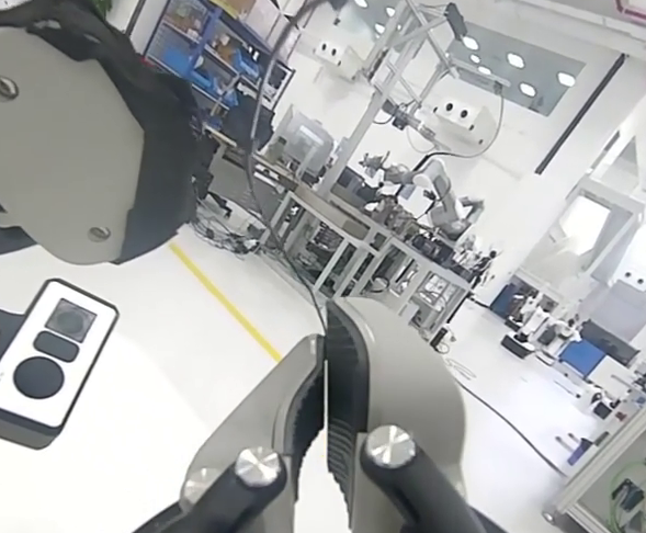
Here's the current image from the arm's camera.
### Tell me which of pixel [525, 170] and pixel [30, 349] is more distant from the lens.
pixel [525, 170]

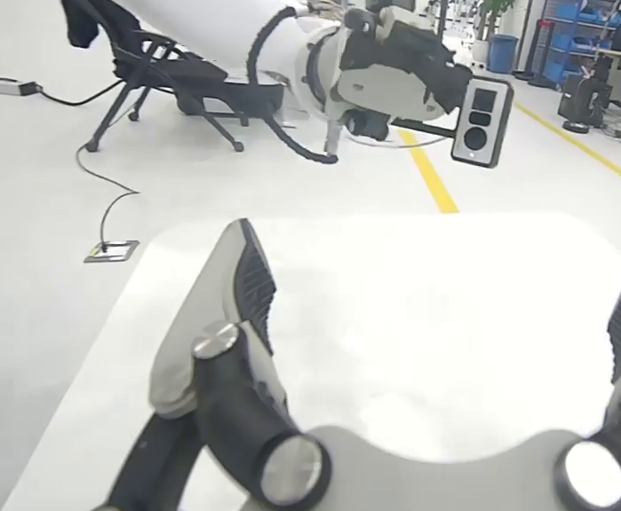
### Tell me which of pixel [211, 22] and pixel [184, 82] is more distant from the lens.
pixel [184, 82]

